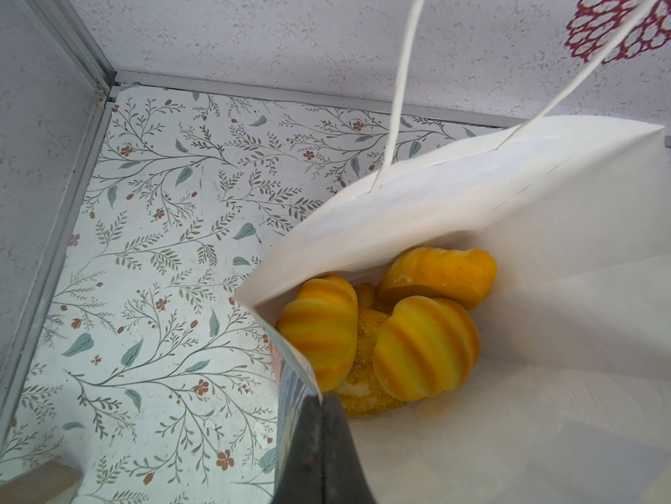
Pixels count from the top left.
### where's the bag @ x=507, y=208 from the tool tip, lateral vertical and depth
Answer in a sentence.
The fingertips will meet the bag @ x=507, y=208 after a gripper-frame move of 13.0 cm right, 2.4 cm up and 12.1 cm forward.

